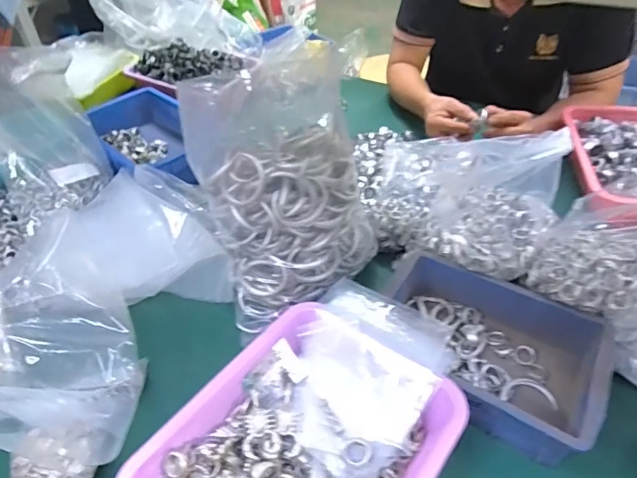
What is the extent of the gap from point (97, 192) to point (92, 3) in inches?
25.46

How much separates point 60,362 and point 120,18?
3.217 feet

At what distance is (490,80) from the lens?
102.3 centimetres

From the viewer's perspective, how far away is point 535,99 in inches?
41.54

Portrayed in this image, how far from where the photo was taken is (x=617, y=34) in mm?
948

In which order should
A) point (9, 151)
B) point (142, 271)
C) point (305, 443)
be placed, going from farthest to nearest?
point (9, 151) > point (142, 271) > point (305, 443)

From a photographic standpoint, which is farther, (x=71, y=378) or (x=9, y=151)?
(x=9, y=151)

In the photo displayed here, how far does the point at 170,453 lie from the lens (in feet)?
1.386

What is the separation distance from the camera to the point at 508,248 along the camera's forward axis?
60.8cm

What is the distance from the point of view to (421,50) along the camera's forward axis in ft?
3.391

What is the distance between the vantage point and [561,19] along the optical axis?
3.115ft

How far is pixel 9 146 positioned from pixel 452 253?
79.1cm

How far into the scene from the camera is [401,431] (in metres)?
0.476

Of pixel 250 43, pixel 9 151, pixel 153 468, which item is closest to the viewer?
pixel 153 468

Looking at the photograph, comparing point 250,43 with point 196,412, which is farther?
point 250,43

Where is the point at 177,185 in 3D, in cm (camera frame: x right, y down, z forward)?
(-24.9, -9.4, 76.9)

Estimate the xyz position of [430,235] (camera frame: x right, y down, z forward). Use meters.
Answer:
(0.160, -0.005, 0.666)

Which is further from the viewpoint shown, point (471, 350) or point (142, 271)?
point (142, 271)

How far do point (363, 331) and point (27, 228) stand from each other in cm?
60.5

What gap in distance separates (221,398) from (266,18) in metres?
2.585

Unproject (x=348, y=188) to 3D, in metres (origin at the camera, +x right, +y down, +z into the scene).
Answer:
(0.037, -0.065, 0.574)

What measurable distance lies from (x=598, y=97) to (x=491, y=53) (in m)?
0.224

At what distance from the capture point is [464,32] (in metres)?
0.993
